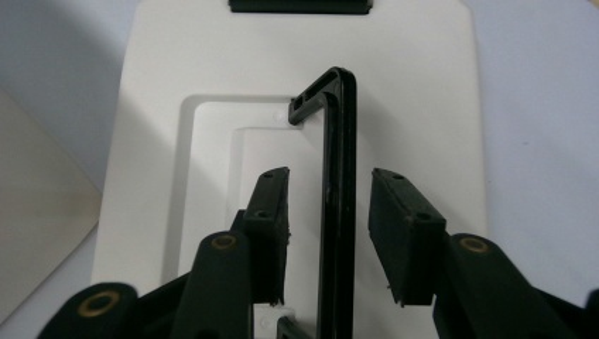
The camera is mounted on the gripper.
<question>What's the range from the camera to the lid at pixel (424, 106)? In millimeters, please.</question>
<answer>Its depth is about 147 millimeters.</answer>
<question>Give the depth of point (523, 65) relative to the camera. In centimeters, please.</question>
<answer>Estimated at 17.1 centimeters.</answer>
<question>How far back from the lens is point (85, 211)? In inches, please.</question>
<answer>I'd say 5.8 inches.</answer>
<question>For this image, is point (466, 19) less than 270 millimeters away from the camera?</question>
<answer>yes</answer>
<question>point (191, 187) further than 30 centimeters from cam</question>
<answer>no</answer>
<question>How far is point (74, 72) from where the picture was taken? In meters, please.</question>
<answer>It's about 0.179 meters away.</answer>
